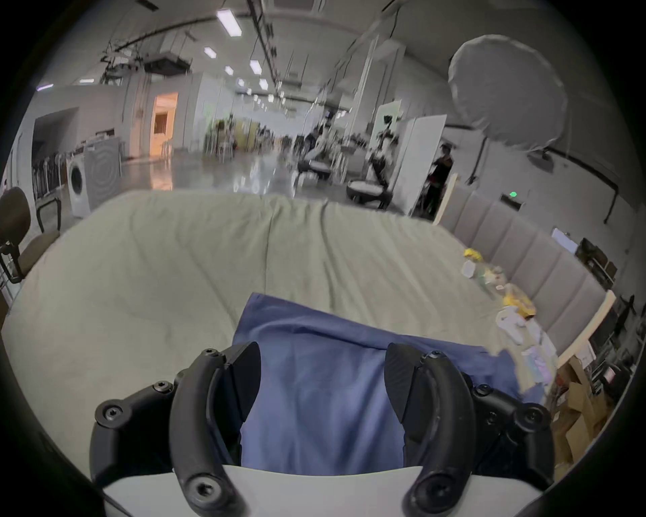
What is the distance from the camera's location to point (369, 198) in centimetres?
268.2

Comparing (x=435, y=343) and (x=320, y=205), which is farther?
(x=320, y=205)

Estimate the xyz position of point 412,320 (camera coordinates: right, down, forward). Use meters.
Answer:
(0.196, 0.135, 0.381)

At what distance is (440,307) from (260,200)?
0.765m

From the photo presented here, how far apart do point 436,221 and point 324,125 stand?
3.230 m

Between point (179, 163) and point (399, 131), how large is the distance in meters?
5.241

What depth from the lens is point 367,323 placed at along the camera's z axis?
1.144 ft

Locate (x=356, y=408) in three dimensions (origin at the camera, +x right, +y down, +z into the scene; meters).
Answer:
(0.045, 0.200, 0.204)

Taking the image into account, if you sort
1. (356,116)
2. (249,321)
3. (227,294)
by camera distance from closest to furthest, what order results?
(249,321) → (227,294) → (356,116)

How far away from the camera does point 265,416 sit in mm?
171

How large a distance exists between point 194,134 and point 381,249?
7.001 metres

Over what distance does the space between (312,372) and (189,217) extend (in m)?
0.590

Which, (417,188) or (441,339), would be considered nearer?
(441,339)

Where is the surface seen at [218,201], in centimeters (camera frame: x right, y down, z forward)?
(-42.0, -23.2, 67.7)

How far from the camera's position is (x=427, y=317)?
398mm

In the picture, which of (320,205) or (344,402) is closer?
(344,402)

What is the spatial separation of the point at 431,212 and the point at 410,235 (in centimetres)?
374.0

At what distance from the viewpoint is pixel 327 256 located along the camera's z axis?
0.513 metres

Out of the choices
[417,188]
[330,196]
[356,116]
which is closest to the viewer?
[417,188]

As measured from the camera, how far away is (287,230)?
589mm

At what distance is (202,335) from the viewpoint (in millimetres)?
240

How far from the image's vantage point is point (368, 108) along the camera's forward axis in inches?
173.41

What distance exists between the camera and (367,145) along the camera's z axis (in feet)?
7.587
